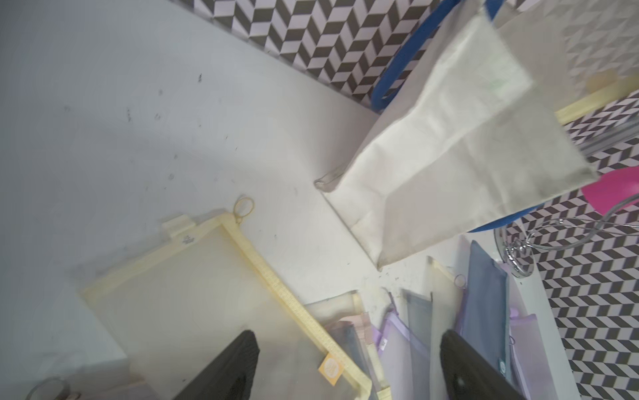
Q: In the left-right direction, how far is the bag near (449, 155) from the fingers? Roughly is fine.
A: Just about 11 centimeters right.
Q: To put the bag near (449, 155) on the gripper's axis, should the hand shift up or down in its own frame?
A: The gripper should go up.
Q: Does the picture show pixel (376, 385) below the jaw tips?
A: Yes.
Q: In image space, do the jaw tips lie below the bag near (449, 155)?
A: Yes.
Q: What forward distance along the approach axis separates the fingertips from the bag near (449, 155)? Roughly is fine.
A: Looks like 16 centimeters.
